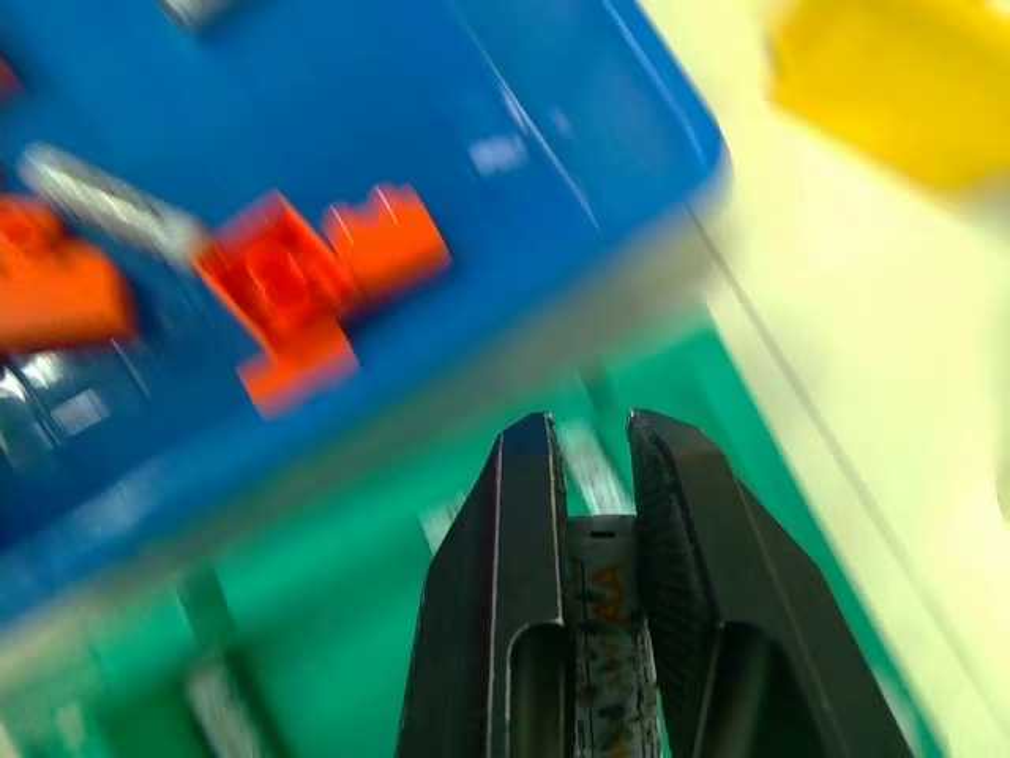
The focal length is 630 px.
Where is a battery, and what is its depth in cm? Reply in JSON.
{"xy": [100, 201], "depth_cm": 18.3}
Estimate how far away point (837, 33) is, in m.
0.21
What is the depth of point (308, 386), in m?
0.18
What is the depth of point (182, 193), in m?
0.19
